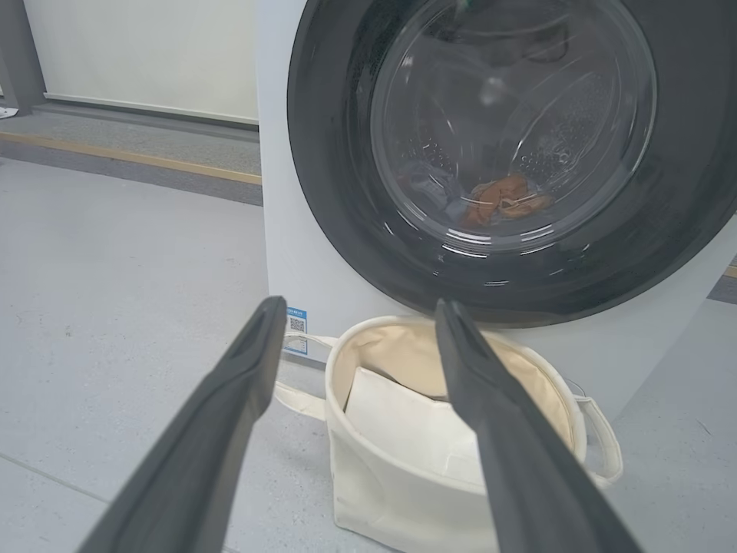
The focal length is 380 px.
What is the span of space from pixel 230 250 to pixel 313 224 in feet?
1.963

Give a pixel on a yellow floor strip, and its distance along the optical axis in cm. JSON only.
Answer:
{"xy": [114, 154], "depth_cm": 135.2}

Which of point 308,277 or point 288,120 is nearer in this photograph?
point 288,120

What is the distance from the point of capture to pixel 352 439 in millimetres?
382

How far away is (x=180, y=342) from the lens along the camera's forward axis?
747 millimetres

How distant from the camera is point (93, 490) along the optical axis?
0.500m

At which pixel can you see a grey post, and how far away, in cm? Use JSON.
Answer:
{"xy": [7, 54], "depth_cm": 144.7}

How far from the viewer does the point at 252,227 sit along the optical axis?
1.179 m

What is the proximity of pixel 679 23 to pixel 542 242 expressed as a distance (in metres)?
0.252

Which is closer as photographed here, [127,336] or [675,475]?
[675,475]

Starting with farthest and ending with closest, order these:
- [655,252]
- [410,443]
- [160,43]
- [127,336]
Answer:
1. [160,43]
2. [127,336]
3. [410,443]
4. [655,252]

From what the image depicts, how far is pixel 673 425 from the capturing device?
0.666 meters

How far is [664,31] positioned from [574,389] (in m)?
0.469

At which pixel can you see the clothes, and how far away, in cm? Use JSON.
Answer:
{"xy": [501, 200], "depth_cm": 52.9}

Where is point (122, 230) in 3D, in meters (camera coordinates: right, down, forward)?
(-0.718, -0.133, 1.087)

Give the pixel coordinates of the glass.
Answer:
(513,115)

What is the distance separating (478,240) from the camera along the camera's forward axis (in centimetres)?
50.5

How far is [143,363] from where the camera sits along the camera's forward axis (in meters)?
0.694

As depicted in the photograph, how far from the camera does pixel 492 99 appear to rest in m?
0.438

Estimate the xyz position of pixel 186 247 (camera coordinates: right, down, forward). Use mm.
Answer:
(-504, -79, 1037)

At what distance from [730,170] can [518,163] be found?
0.216 metres

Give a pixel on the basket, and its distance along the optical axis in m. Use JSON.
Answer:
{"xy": [375, 477], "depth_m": 0.398}
